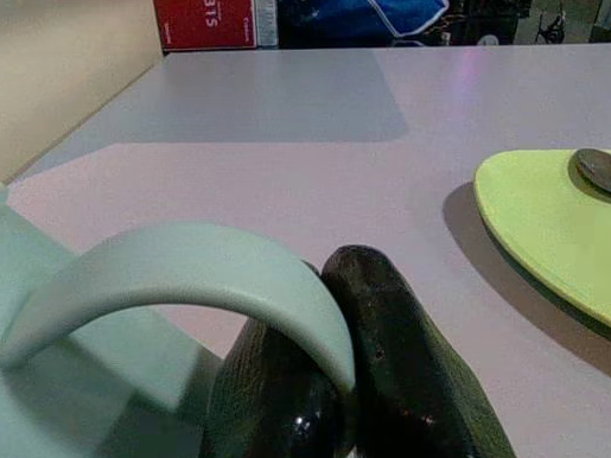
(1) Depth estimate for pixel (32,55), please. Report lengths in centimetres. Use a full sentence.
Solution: The depth of pixel (32,55) is 43.9 centimetres.
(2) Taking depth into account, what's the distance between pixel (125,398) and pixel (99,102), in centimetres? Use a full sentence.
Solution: A string stretched from pixel (125,398) to pixel (99,102) would measure 56.8 centimetres.
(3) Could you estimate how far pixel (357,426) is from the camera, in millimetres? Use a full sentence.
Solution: From the lens, pixel (357,426) is about 66 millimetres away.
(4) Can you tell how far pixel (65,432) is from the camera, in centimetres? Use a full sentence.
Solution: Relative to the camera, pixel (65,432) sits at a depth of 7.0 centimetres.
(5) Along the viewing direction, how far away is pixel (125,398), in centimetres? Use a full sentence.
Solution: Pixel (125,398) has a depth from the camera of 8.0 centimetres.
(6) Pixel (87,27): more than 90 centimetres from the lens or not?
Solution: no
